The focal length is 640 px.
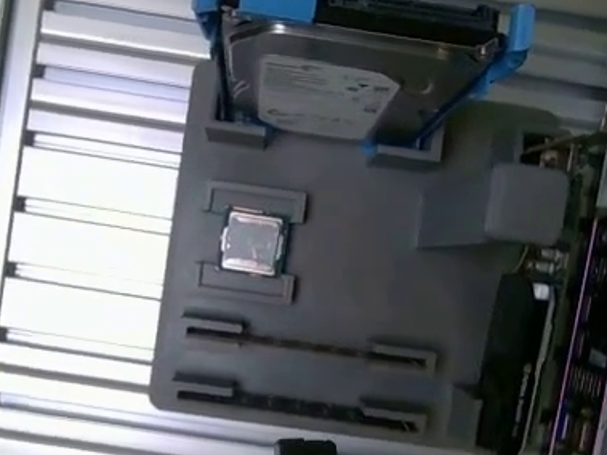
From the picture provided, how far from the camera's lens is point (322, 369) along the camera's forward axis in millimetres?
365

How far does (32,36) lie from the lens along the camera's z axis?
1.215 ft

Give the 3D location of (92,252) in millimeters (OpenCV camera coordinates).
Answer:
(-125, 15, 367)

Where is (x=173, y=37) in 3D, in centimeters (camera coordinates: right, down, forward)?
(-7.7, -11.1, 37.8)

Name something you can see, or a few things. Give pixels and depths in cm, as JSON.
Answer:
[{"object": "square chip", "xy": [255, 239], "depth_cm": 35.6}, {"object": "grey holder tray", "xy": [356, 289], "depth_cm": 37.0}, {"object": "hard drive", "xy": [343, 76], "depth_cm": 26.5}]

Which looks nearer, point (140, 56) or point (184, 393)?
point (184, 393)

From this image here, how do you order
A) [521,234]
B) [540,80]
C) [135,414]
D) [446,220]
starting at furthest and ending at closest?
[540,80]
[135,414]
[446,220]
[521,234]

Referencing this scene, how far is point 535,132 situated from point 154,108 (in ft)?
0.70

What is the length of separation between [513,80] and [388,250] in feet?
0.41

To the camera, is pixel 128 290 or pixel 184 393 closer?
pixel 184 393

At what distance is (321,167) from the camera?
0.37 m

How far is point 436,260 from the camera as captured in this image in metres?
0.38

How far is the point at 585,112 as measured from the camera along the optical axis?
39.5 centimetres

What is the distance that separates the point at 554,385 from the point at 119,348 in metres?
0.26

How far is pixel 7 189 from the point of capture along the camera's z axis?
364mm

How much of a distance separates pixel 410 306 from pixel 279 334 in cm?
7.8

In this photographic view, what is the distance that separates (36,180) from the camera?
0.37m

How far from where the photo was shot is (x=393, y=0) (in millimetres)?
229
